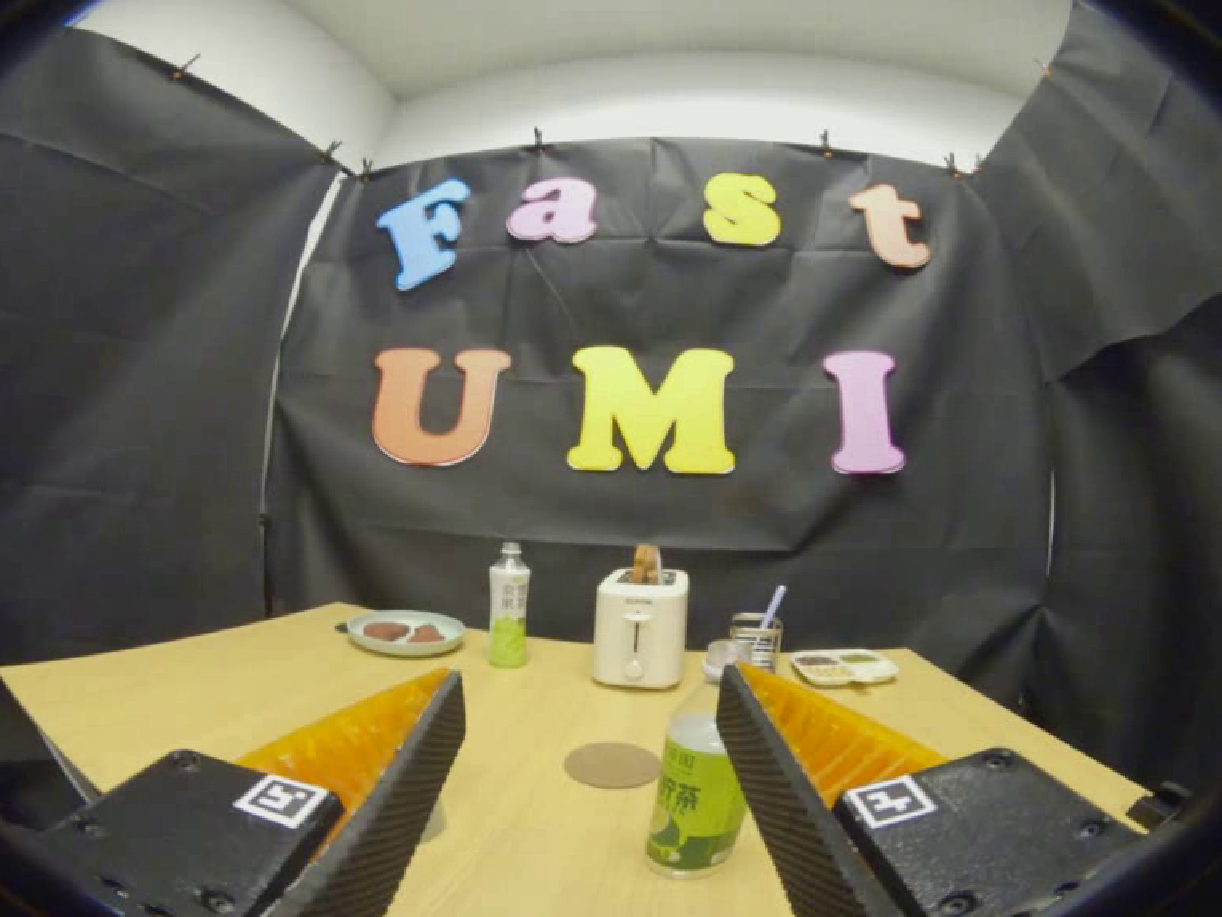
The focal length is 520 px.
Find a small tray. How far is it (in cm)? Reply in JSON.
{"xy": [845, 668], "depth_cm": 63.7}
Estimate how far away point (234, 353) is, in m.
0.938
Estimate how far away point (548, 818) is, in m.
0.314
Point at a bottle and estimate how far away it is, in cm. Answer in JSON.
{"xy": [695, 794], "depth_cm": 22.4}
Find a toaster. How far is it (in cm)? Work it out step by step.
Pixel: (638, 625)
Opposite edges: (594, 624), (685, 630)
Size in the image = sqrt((685 - 594)^2 + (630 - 624)^2) = 91 px
Real size: about 12.3 cm
Distance = focal length * real size / size in the image = 520 * 12.3 / 91 = 70.3 cm
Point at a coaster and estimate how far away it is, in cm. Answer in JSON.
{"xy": [614, 766], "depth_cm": 41.5}
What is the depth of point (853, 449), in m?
0.921
